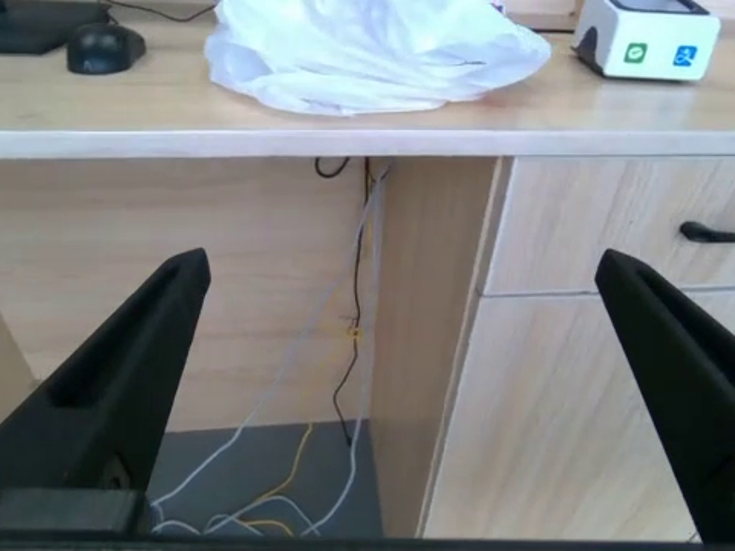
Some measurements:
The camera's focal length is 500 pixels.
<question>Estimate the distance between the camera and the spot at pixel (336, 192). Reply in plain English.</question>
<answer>The depth of the spot at pixel (336, 192) is 0.847 m.</answer>
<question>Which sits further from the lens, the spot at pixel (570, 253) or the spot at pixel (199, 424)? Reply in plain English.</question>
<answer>From the camera's viewpoint, the farther of the spot at pixel (199, 424) and the spot at pixel (570, 253) is the spot at pixel (199, 424).</answer>
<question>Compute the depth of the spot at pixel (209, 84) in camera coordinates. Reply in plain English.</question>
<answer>Seen from the camera, the spot at pixel (209, 84) lies at a depth of 0.420 m.</answer>
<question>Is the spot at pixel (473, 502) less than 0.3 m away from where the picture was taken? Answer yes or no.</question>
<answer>no</answer>
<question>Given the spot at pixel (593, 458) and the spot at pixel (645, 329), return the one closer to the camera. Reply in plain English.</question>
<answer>Looking at the spot at pixel (593, 458) and the spot at pixel (645, 329), the camera sits closer to the spot at pixel (645, 329).</answer>
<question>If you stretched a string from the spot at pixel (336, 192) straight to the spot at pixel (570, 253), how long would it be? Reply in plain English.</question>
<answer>The distance separating the spot at pixel (336, 192) and the spot at pixel (570, 253) is roughly 0.485 m.</answer>
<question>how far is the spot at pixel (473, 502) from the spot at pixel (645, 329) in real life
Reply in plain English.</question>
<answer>The 3D distance between the spot at pixel (645, 329) and the spot at pixel (473, 502) comes to 0.619 m.</answer>
